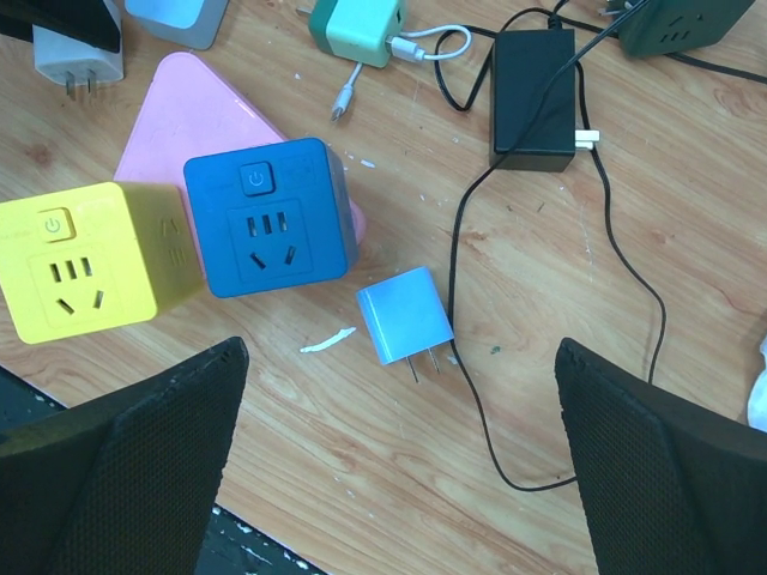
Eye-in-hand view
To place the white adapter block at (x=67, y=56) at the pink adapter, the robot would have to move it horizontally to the right in the image.
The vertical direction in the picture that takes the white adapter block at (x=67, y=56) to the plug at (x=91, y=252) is down.
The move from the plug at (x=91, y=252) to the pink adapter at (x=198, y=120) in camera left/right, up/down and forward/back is 2 cm right, 7 cm up and 6 cm forward.
